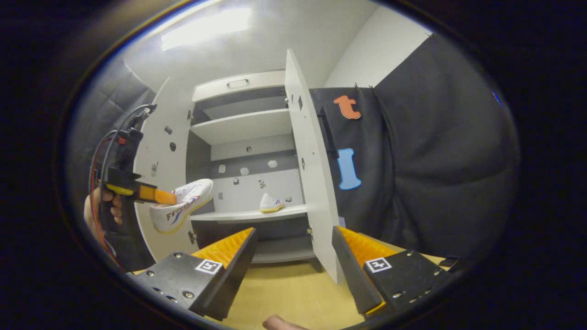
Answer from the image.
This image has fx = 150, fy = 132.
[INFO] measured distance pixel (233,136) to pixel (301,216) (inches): 24.5
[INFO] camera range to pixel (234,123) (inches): 24.9
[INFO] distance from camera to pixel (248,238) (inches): 4.8
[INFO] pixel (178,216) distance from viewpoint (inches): 7.9
